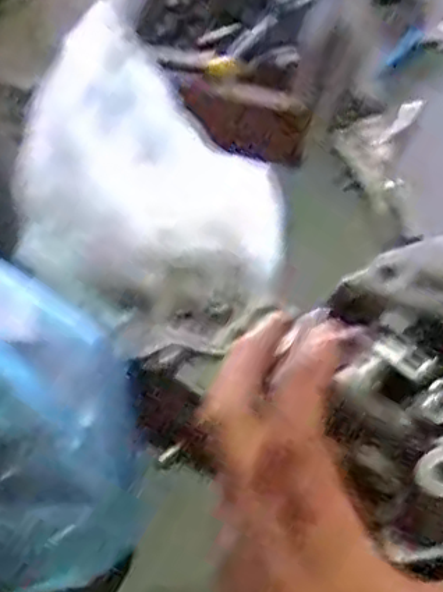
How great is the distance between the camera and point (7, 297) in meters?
0.65

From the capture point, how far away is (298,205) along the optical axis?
3.064ft

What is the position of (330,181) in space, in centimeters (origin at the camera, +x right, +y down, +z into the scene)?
(12.5, -12.5, 93.5)

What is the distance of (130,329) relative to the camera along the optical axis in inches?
32.88

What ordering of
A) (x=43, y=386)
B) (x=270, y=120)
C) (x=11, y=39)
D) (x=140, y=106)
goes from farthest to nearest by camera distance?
(x=11, y=39), (x=270, y=120), (x=140, y=106), (x=43, y=386)

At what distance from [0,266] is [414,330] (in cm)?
43.1

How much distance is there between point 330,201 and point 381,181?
0.06 metres

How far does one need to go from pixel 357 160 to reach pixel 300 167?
6.9cm

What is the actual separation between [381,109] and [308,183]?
162 mm

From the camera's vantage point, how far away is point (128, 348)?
2.739 feet

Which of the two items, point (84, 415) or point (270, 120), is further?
point (270, 120)

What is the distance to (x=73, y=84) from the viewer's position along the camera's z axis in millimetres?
818

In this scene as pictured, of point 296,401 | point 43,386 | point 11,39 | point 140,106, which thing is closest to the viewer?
point 296,401

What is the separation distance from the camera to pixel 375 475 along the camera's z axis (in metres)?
0.29

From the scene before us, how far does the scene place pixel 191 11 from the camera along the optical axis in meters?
1.09

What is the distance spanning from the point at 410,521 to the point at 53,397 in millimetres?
383

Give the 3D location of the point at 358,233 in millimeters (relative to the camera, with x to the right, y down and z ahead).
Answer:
(158, -71, 938)

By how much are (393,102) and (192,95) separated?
0.871 feet

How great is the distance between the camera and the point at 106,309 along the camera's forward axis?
0.83 meters

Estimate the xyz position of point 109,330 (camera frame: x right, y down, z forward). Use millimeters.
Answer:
(-109, 38, 833)

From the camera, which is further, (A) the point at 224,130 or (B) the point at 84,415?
(A) the point at 224,130

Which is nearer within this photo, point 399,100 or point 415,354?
point 415,354

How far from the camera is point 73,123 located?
816 millimetres
